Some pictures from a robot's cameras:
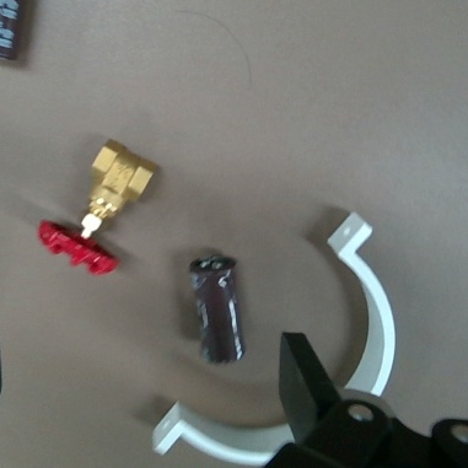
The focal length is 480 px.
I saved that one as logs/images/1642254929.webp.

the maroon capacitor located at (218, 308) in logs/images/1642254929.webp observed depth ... 28.9 cm.
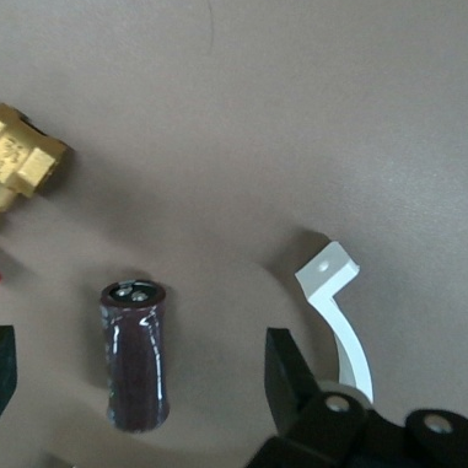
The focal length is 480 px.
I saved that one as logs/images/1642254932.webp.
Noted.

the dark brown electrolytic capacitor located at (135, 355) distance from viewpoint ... 20.5 cm.
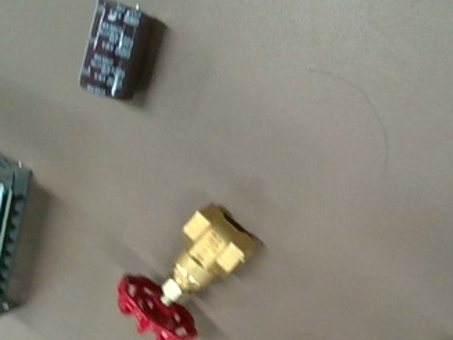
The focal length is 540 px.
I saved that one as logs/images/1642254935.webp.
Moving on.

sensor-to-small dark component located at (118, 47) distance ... 27.3 cm.
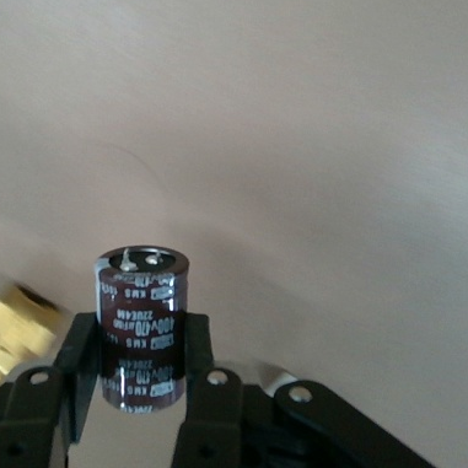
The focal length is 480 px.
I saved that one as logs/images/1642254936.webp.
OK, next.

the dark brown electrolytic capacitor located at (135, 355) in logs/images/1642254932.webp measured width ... 2.5 cm.
